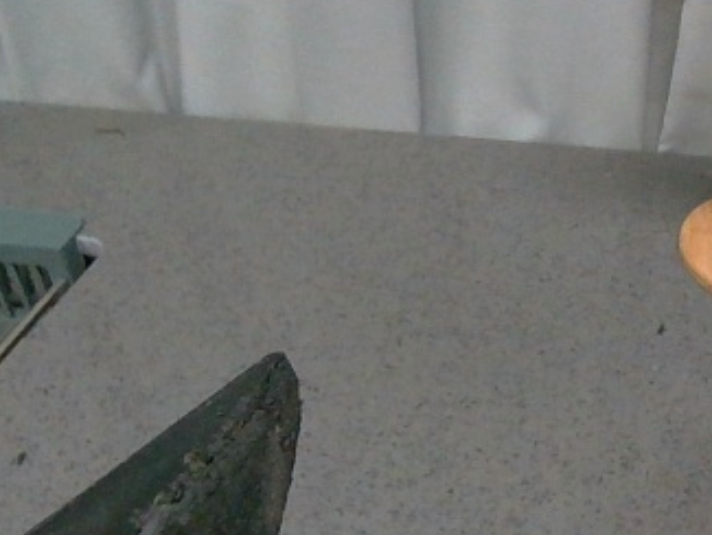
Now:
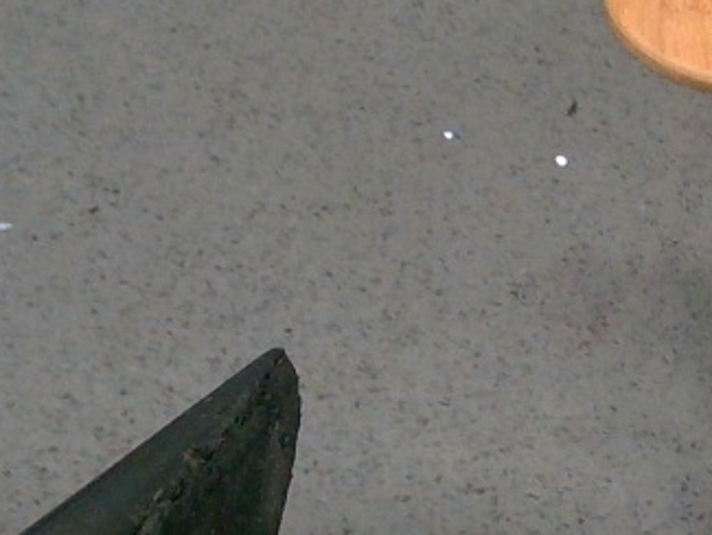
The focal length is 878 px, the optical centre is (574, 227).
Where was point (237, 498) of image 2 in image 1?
on the gripper
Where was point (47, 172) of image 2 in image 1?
hidden
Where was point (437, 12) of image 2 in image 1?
[550, 260]
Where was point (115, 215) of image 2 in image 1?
[316, 407]
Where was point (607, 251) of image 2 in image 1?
[696, 433]
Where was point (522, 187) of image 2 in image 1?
[625, 386]
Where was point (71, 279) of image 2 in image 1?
hidden
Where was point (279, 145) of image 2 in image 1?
[436, 357]
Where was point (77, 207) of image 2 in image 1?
hidden
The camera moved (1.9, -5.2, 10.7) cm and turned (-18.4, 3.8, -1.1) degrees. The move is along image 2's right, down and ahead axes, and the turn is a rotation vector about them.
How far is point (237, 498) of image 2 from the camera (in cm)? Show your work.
Match in image 1: it moves with the camera, so can't triangulate
Estimated depth: about 8.5 cm
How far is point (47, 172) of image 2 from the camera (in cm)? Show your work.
Match in image 1: hidden, so can't triangulate
Estimated depth: about 36.6 cm
